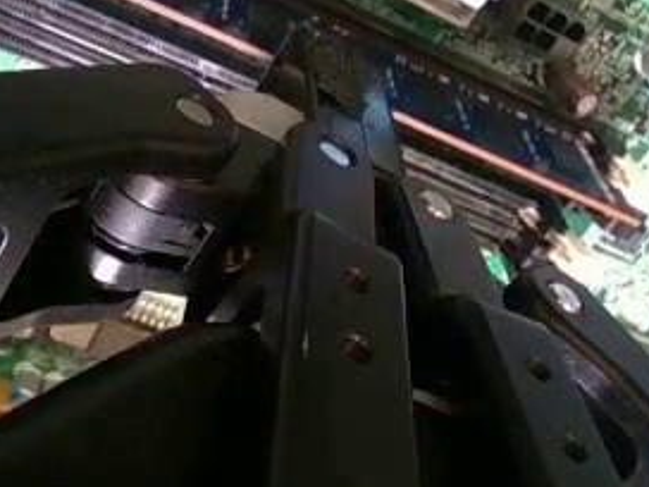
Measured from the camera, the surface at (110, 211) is 4 inches away.
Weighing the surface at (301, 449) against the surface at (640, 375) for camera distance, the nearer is the surface at (301, 449).
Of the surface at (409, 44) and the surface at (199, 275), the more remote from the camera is the surface at (409, 44).
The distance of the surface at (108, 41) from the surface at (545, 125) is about 3 inches.
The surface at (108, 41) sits 7 inches from the camera.
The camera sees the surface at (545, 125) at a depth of 7 inches.
